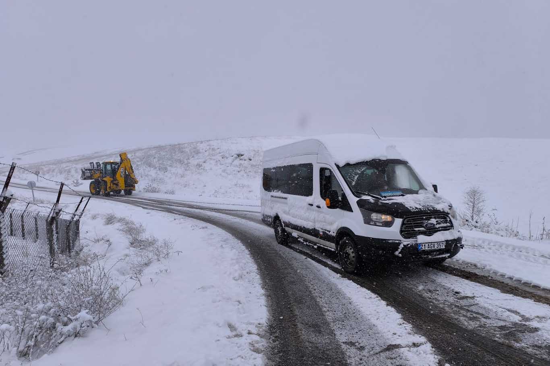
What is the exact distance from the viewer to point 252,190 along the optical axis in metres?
26.1

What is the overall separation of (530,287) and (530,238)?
4.85 meters

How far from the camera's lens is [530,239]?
8414mm

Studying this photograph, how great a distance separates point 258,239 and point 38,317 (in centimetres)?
562

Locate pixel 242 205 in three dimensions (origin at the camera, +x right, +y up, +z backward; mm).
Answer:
(-1827, -1260, -17281)

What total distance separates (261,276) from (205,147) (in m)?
38.5

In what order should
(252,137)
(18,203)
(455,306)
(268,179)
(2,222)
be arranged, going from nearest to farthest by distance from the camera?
1. (455,306)
2. (2,222)
3. (268,179)
4. (18,203)
5. (252,137)

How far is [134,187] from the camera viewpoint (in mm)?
24062

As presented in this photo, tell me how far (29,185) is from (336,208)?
676 inches

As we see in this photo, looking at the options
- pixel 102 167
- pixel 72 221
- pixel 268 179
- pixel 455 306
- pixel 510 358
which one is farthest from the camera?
pixel 102 167

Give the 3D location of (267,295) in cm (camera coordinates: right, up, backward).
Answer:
(-11, -175, -478)

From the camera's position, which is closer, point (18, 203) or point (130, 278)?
point (130, 278)

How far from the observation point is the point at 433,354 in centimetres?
308

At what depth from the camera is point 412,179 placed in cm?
605

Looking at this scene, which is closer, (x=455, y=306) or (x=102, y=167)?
(x=455, y=306)

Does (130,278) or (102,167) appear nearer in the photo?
(130,278)

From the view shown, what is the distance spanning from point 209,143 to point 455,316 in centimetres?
4354

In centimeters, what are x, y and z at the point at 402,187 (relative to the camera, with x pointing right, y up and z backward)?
(241, -8, -577)

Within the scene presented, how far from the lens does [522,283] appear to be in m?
4.89

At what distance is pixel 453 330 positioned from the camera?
139 inches

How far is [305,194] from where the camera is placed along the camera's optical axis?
22.9 ft

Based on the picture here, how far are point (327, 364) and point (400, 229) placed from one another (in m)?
2.61

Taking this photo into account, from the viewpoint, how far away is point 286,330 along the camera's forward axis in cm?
368
